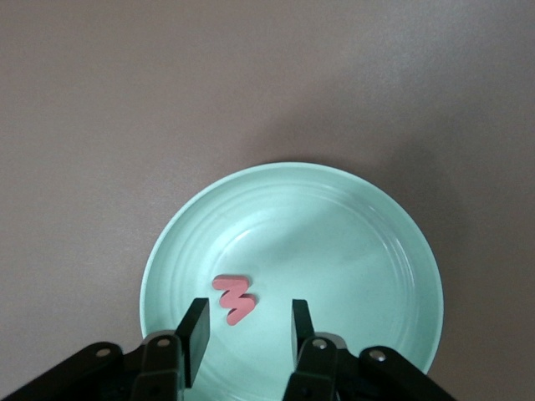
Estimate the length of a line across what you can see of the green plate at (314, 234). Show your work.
True size ≈ 19.2 cm
Edges: (141, 307), (430, 251)
Size in pixels = √((430 − 141)² + (307 − 251)²) = 294 px
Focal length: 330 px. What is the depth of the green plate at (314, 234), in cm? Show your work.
Distance from the camera = focal length × true size ÷ size in pixels = 330 × 19.2 ÷ 294 = 21.6 cm
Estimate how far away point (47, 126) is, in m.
0.23
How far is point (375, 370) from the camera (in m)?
0.10
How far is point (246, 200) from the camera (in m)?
0.22
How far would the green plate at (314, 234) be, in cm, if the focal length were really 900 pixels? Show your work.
Distance from the camera = focal length × true size ÷ size in pixels = 900 × 19.2 ÷ 294 = 58.8 cm
